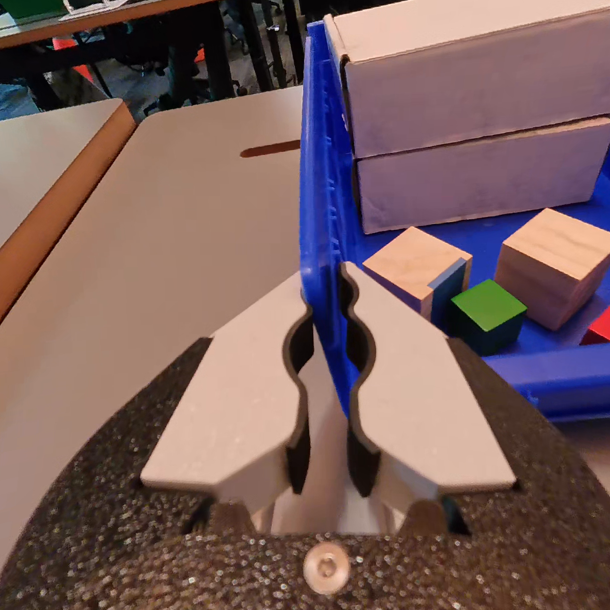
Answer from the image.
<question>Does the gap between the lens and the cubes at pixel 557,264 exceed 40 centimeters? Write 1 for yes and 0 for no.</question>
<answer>0</answer>
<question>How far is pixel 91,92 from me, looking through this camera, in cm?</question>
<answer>225.5 centimeters.</answer>
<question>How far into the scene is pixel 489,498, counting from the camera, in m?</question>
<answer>0.060 meters.</answer>
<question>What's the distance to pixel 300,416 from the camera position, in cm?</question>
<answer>7.6 centimeters.</answer>
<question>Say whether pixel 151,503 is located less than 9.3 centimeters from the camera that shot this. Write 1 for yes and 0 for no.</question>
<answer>1</answer>
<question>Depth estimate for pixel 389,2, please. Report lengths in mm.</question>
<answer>613 millimeters.</answer>
